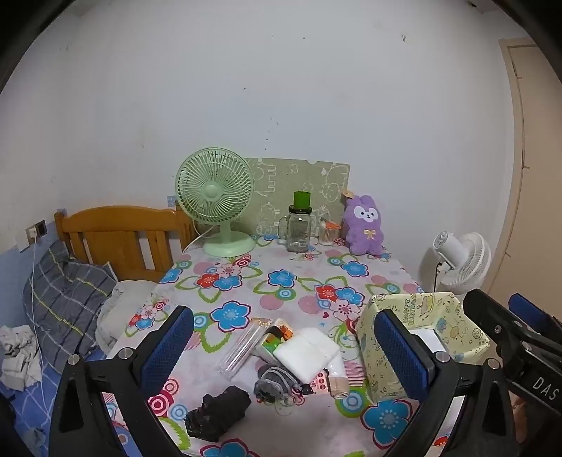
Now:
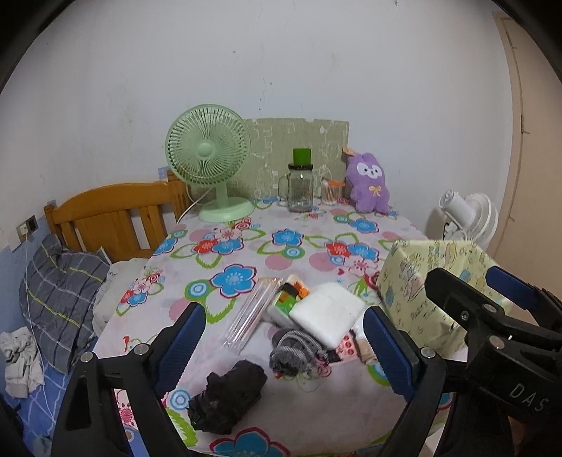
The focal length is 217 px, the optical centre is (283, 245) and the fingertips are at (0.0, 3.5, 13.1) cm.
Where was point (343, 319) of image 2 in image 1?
[318, 360]
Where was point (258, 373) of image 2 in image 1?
[244, 397]
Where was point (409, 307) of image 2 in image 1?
[375, 355]
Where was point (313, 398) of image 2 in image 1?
[286, 421]
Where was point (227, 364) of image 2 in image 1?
[220, 388]
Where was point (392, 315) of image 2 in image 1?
[364, 359]
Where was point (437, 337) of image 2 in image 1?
[393, 383]
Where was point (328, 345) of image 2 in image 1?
[303, 380]
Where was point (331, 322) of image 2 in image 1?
[308, 362]
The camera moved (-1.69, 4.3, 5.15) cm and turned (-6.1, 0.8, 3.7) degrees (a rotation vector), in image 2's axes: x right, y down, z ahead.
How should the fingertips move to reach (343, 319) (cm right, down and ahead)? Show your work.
Same point in image 1: (318, 360)
Lens distortion: large, but it has little effect on this depth
Without the rotation = (318, 360) rotated by (6.1, -0.8, -3.7) degrees = (320, 329)
Shift in x = 320 - 343 = -23 px
Pixels from centre = 320 - 283 = 37 px
Depth = (focal length * move right - pixels from centre * move ahead) / shift = (217 * (-1.69) - 37 * 5.15) / (-23) = (-366.73 - 190.55) / (-23) = -557.28 / (-23) = 24.2 cm
Right of the camera: about 7.3 cm
Down from the camera: about 8.9 cm
From the fingertips = (right, down, depth) - fingertips = (7.3, 8.9, 24.2) - (0.0, 3.5, 13.1) = (7.3, 5.4, 11.1) cm
Is that point where the fingertips would close? no
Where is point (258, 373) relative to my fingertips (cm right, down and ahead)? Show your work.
Same point in image 1: (244, 397)
Lens distortion: too large to triangulate
Estimated depth: about 20.4 cm
Right of the camera: about -2.7 cm
Down from the camera: about 13.9 cm
From the fingertips = (right, down, depth) - fingertips = (-2.7, 13.9, 20.4) - (0.0, 3.5, 13.1) = (-2.7, 10.4, 7.3) cm
Is that point where the fingertips would close? no
